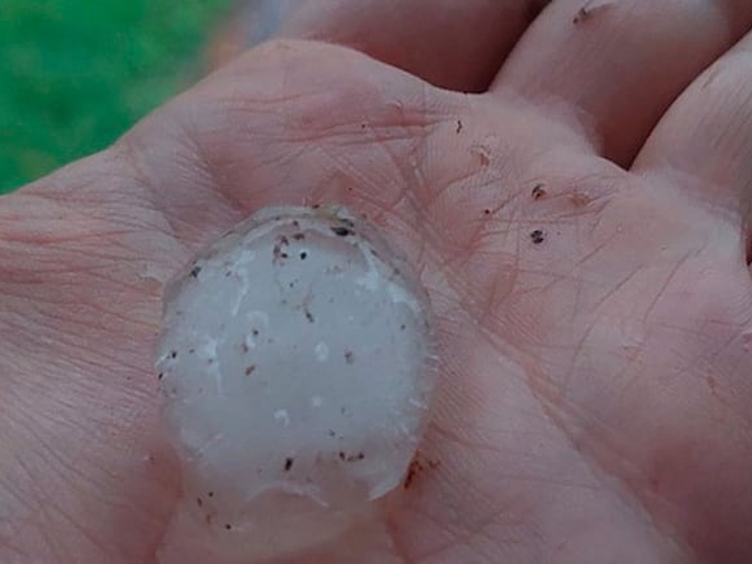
Question: The white ice ball: how wide? A rough figure will do.
Answer: Just about 3 cm.

Question: Checking: how far is the white ice ball from my camera right now? A rough figure will do.
Answer: Approximately 21 cm.

